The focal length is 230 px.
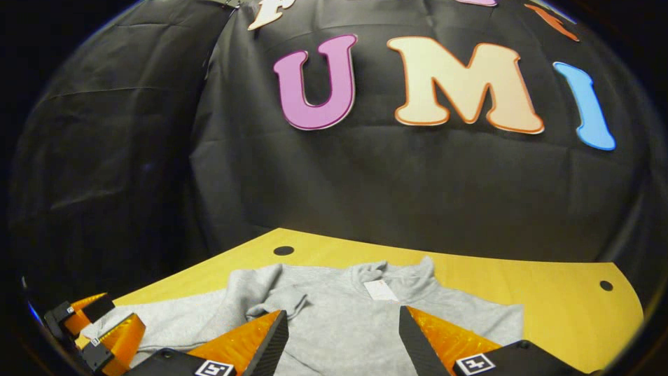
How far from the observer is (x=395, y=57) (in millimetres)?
459

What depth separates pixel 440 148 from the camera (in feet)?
1.513

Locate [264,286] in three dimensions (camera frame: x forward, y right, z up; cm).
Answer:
(35.5, -12.8, -19.7)

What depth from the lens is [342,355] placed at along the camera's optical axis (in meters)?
0.196

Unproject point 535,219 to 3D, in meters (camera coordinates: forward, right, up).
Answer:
(0.372, 0.480, -0.064)

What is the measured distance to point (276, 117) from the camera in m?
0.654

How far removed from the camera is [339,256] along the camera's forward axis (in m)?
0.535

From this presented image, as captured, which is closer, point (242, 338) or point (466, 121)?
point (242, 338)

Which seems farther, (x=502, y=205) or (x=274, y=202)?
(x=274, y=202)

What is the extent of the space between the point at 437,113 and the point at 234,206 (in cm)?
77.6

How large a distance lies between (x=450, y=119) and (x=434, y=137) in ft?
0.208

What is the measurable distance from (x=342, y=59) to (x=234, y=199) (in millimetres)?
672

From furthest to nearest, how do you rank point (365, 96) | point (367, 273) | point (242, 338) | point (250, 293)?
1. point (365, 96)
2. point (367, 273)
3. point (250, 293)
4. point (242, 338)

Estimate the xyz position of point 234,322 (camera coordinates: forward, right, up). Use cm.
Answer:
(23.4, -14.2, -20.3)

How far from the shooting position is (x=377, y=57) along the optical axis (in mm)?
480

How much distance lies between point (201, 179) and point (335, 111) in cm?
63.6

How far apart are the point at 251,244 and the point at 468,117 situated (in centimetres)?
70.2

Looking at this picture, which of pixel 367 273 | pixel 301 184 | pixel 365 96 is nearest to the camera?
pixel 367 273

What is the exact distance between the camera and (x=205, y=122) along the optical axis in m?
0.754

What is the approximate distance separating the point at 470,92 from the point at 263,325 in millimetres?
570

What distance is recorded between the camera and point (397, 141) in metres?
0.507

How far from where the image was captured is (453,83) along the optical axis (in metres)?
0.411

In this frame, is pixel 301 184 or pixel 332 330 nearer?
pixel 332 330
